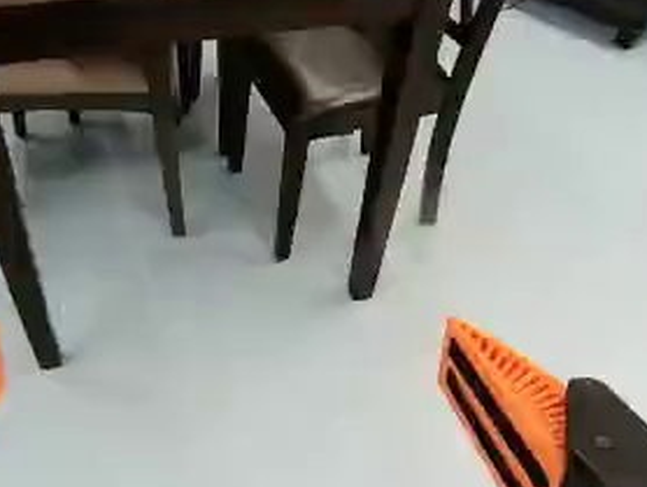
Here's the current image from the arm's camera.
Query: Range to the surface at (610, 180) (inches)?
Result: About 68 inches.
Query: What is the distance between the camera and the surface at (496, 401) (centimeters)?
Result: About 16 centimeters.
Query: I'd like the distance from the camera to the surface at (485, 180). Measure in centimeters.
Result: About 164 centimeters.
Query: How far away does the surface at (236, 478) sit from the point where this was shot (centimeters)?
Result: About 92 centimeters.
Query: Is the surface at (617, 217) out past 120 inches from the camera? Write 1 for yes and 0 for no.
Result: 0
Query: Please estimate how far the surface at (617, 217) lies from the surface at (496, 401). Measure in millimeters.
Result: About 1601 millimeters.
